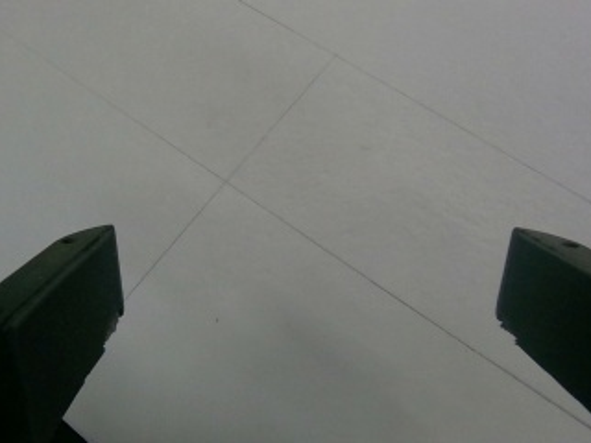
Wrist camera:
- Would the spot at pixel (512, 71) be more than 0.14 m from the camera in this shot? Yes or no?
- yes
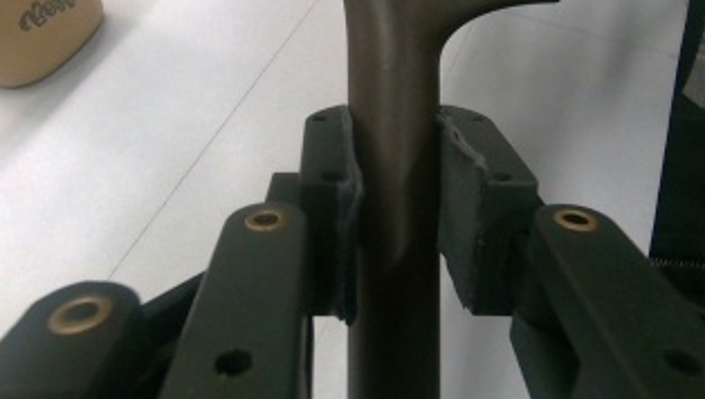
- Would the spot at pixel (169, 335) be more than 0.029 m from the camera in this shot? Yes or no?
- yes
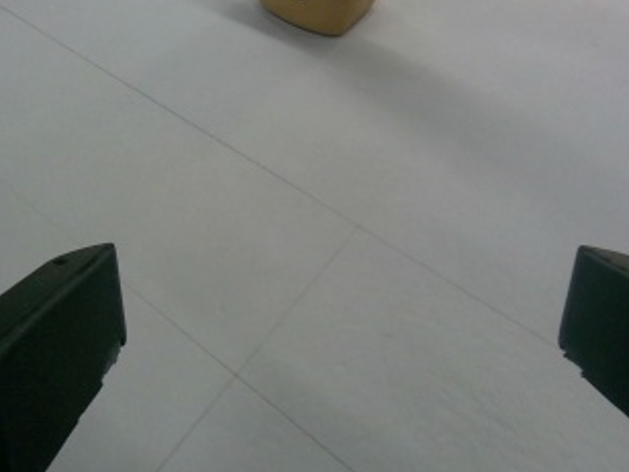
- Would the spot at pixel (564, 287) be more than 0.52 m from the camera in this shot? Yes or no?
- no
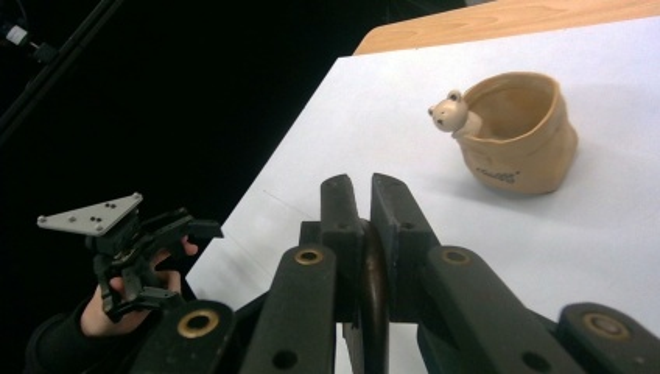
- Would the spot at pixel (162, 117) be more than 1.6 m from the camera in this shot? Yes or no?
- no
